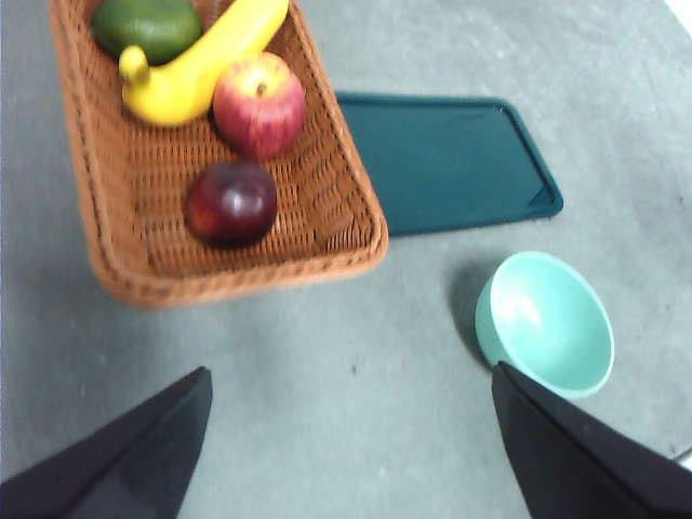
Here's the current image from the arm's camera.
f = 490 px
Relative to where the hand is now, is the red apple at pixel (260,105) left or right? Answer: left
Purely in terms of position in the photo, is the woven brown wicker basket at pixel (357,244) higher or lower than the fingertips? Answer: Higher.
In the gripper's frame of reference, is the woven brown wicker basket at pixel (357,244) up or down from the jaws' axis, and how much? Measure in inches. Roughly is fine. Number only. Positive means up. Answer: -2
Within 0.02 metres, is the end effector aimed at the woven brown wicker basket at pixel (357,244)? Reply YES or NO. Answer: NO.
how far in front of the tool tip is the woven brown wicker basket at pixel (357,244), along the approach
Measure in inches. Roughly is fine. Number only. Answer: 9
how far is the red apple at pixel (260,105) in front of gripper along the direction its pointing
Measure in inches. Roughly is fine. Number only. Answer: 11
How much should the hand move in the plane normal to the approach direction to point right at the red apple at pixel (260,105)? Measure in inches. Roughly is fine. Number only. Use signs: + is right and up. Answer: [-3, 2]
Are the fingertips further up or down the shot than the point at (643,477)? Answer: Up.
